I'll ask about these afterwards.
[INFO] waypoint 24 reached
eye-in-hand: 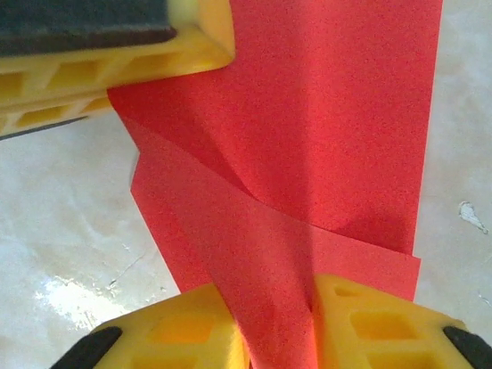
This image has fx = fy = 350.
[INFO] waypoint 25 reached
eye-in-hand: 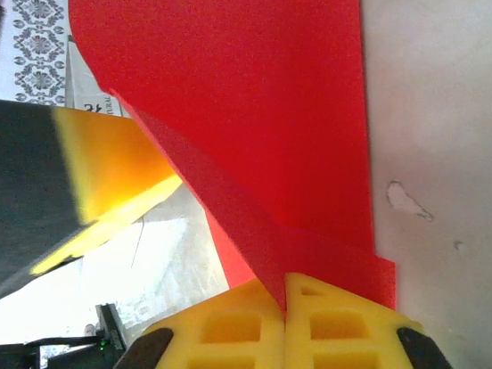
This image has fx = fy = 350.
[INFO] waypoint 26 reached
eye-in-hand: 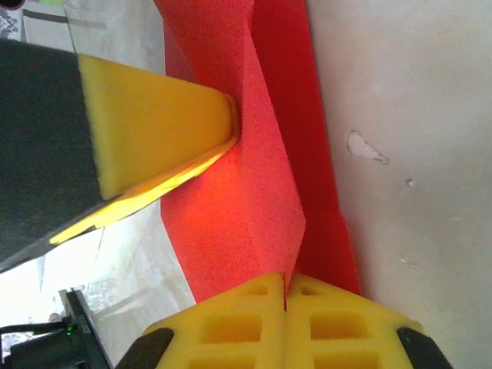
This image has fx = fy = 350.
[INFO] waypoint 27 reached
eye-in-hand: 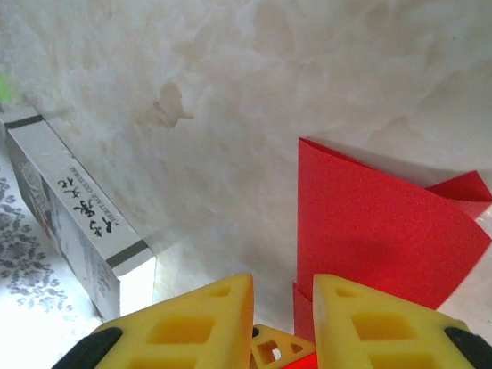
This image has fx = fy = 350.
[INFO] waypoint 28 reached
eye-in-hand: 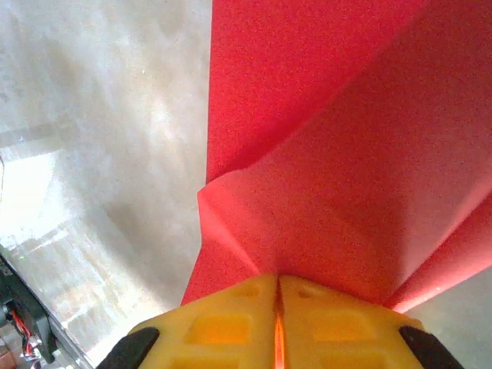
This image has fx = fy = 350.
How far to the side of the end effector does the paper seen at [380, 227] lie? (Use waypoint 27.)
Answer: 4.2 cm to the right
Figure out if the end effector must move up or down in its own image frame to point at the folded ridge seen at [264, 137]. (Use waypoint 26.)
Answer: up
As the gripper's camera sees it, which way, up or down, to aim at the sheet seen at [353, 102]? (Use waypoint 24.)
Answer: up
